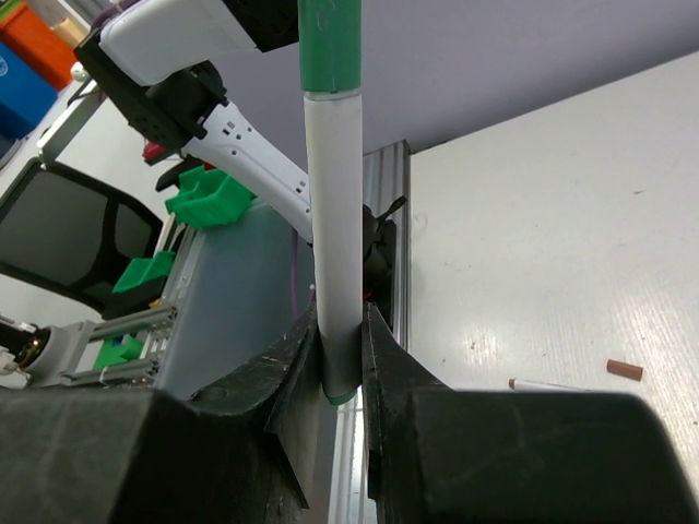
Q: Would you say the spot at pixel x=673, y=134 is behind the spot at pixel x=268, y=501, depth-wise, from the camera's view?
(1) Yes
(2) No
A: 1
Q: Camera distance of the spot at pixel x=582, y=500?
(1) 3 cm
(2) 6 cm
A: 1
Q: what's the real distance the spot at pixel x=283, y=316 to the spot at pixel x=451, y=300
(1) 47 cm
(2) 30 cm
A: 2
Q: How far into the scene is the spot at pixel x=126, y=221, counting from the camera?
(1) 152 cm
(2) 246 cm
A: 1
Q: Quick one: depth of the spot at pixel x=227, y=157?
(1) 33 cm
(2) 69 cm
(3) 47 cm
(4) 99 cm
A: 3
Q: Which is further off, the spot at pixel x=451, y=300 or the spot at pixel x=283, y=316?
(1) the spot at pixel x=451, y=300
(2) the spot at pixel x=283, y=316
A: 2
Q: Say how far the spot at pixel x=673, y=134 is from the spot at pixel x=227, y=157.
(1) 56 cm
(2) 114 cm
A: 1
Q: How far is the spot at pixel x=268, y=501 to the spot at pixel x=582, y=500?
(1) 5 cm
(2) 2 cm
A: 1
